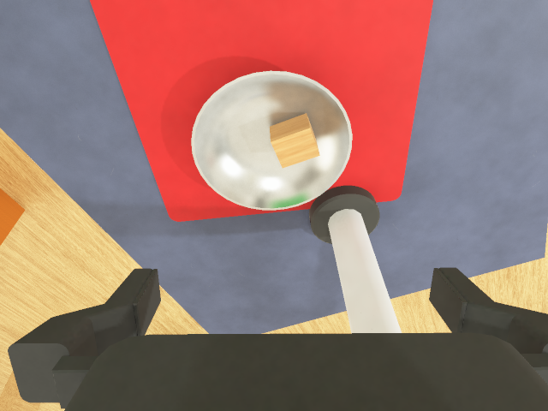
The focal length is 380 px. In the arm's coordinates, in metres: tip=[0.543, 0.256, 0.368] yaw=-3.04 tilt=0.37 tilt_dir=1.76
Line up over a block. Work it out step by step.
Block: pixel (294, 140)
Where the gripper would land: (269, 46)
Gap right in the picture ≈ 0.024 m
Gap up in the picture ≈ -0.081 m
Picture right, in the arm's axes = (cos(yaw), sin(yaw)) = (cos(-3.04), sin(-3.04)) = (-0.995, -0.101)
Picture up, in the arm's axes = (-sin(yaw), cos(yaw)) = (0.101, -0.995)
Move = gap right · picture right + gap up · picture up = 0.024 · (-0.995, -0.101) + (-0.081) · (0.101, -0.995) = (-0.032, 0.078) m
Goal = tip + move = (0.543, 0.256) + (-0.032, 0.078) = (0.511, 0.334) m
Length of the move = √((-0.032)² + 0.078²) = 0.084 m
Lined up before moving (within 0.02 m)? 0.084 ≥ 0.02, so no
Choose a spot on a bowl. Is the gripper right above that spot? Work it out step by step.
Bowl: pixel (248, 150)
Where the gripper would land: (269, 46)
Gap right in the picture ≈ -0.023 m
Gap up in the picture ≈ -0.112 m
Picture right, in the arm's axes = (cos(yaw), sin(yaw)) = (cos(-3.04), sin(-3.04)) = (-0.995, -0.101)
Picture up, in the arm's axes = (-sin(yaw), cos(yaw)) = (0.101, -0.995)
Move = gap right · picture right + gap up · picture up = -0.023 · (-0.995, -0.101) + (-0.112) · (0.101, -0.995) = (0.012, 0.114) m
Goal = tip + move = (0.543, 0.256) + (0.012, 0.114) = (0.555, 0.370) m
Length of the move = √(0.012² + 0.114²) = 0.115 m
Lined up (within 0.02 m)? 0.115 ≥ 0.02, so no
